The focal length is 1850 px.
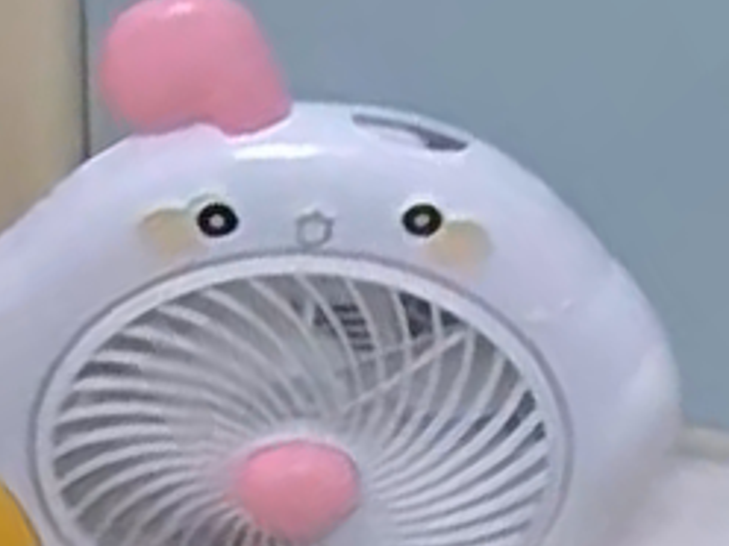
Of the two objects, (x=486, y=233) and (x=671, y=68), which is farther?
(x=671, y=68)

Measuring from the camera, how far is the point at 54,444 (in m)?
0.656

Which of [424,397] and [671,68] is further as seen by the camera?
[671,68]

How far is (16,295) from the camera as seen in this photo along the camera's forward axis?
621 mm

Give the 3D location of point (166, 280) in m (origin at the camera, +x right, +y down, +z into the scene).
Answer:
(-0.066, 0.002, 0.613)

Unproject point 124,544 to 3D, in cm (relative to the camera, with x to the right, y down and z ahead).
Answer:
(-9.1, 10.3, 69.6)

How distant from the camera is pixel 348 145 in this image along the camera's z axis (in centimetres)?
59.8

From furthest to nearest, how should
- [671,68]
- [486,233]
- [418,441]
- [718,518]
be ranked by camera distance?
1. [671,68]
2. [718,518]
3. [418,441]
4. [486,233]

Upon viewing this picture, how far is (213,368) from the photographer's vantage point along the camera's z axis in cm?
65.6

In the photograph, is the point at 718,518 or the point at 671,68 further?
the point at 671,68

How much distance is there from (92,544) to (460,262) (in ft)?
0.622

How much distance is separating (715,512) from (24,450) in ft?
1.011

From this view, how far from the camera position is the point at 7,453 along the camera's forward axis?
65.7 cm

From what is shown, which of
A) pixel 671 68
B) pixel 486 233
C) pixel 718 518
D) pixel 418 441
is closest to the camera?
pixel 486 233

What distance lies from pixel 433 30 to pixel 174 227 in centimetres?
35.5

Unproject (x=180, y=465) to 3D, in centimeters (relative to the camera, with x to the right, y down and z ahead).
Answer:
(-6.8, 7.1, 68.0)

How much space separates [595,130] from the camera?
1007 mm

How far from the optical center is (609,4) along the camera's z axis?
95.9 cm

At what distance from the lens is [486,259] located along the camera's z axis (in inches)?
23.95

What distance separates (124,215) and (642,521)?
0.299 meters

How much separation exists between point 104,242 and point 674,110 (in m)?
0.486

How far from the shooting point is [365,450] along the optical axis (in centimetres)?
66.6

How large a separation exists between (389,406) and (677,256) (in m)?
0.443
